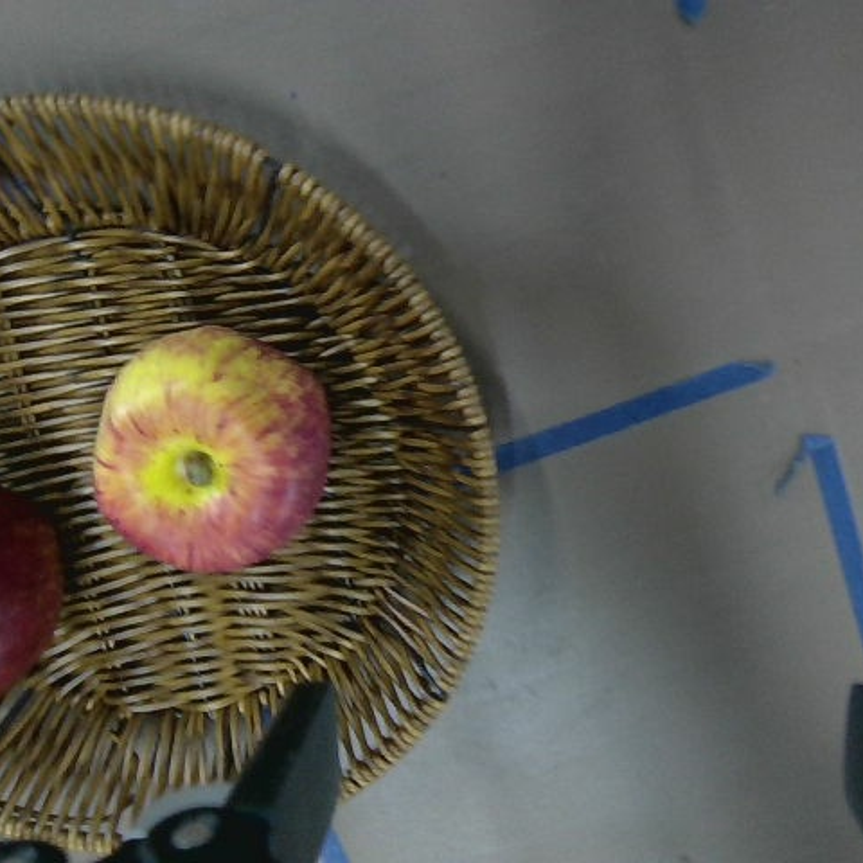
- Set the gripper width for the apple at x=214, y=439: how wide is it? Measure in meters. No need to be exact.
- Approximately 0.07 meters.
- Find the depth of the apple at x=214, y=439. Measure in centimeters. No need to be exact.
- Approximately 25 centimeters.
